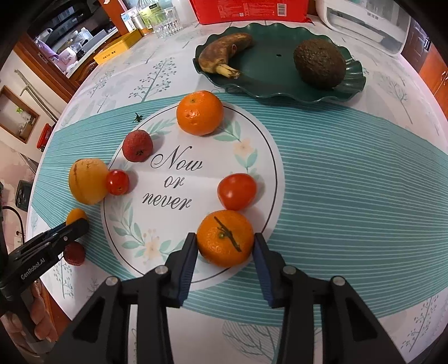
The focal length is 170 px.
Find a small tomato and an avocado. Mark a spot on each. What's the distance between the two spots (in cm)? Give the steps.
Small tomato: pixel (237, 191), depth: about 11.8 cm
Avocado: pixel (319, 63), depth: about 11.3 cm
Offset in the image plane: about 15.3 cm
Depth offset = 11.8 - 11.3 = 0.5 cm
Total distance = sqrt(offset in the image plane^2 + depth offset^2) = sqrt(15.3^2 + 0.5^2) = 15.3 cm
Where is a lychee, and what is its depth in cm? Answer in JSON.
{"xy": [137, 146], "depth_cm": 14.8}
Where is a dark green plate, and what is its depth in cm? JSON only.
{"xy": [280, 70], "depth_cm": 16.8}
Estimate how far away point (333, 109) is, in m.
0.147
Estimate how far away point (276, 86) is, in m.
0.161
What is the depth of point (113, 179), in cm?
14.6
